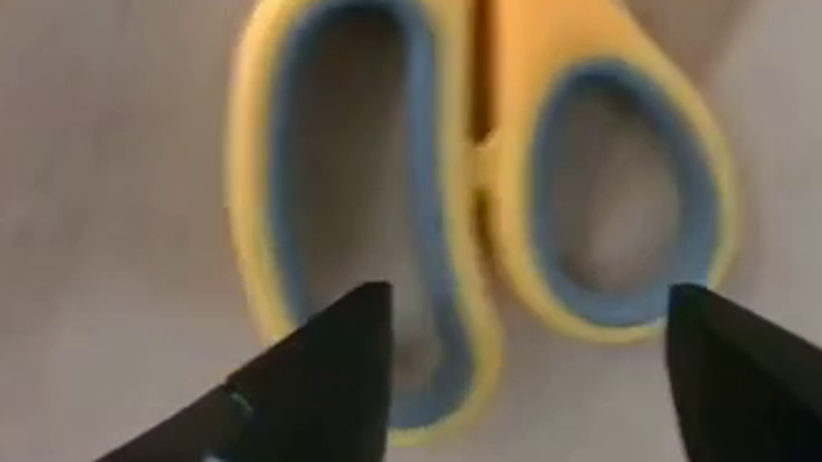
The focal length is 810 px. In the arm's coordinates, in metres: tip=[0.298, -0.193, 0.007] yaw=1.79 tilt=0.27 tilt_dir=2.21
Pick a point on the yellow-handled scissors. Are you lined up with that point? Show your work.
Yellow-handled scissors: pixel (480, 153)
Where the gripper would land: (518, 289)
Offset right in the image ≈ -0.005 m
Offset up in the image ≈ 0.021 m
Image right, in the arm's axes = (cos(yaw), sin(yaw)) = (cos(1.79), sin(1.79)) = (-0.217, 0.976)
Image up, in the arm's axes = (-sin(yaw), cos(yaw)) = (-0.976, -0.217)
Move = offset right × image right + offset up × image up = -0.005 × (-0.217, 0.976) + 0.021 × (-0.976, -0.217) = (-0.019, -0.009) m
Goal = tip + move = (0.298, -0.193) + (-0.019, -0.009) = (0.279, -0.202) m
Distance to move = √((-0.019)² + (-0.009)²) = 0.021 m
Lined up (within 0.02 m)? 0.021 ≥ 0.02, so no
